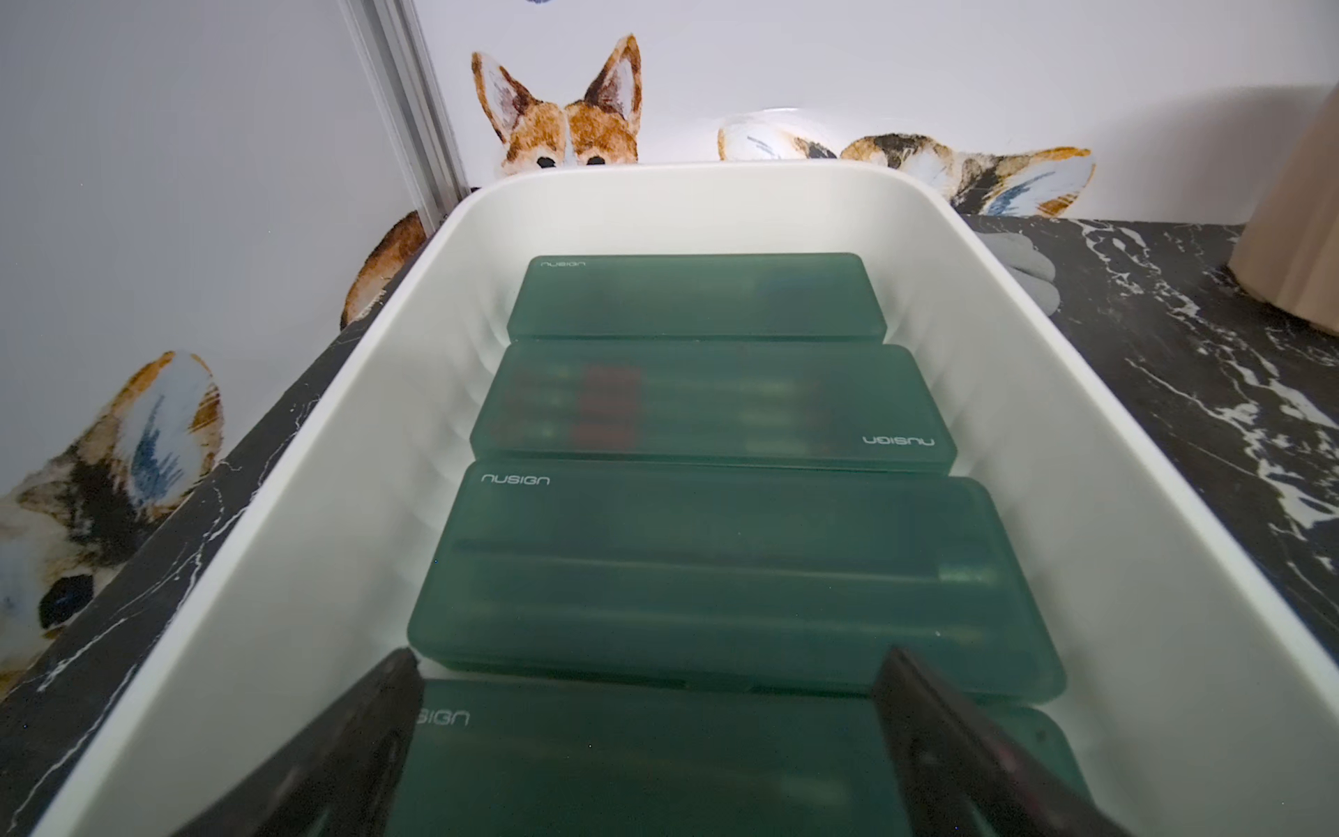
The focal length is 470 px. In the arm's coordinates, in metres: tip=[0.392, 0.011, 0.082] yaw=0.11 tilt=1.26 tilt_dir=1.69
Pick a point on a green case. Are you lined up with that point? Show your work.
Green case: pixel (774, 294)
Going straight down, the gripper lands at: (659, 736)
Gap right in the image ~ 0.064 m
Gap up in the image ~ 0.184 m
Image right, in the arm's axes = (cos(yaw), sin(yaw)) = (cos(0.11), sin(0.11)) = (0.994, 0.110)
Image up, in the arm's axes = (-sin(yaw), cos(yaw)) = (-0.110, 0.994)
Move = gap right * image right + gap up * image up = 0.064 * (0.994, 0.110) + 0.184 * (-0.110, 0.994) = (0.043, 0.190) m
Target = tip + move = (0.392, 0.011) + (0.043, 0.190) = (0.435, 0.201) m
Distance to move = sqrt(0.043**2 + 0.190**2) = 0.195 m
Lined up (within 0.02 m)? 0.195 >= 0.02, so no
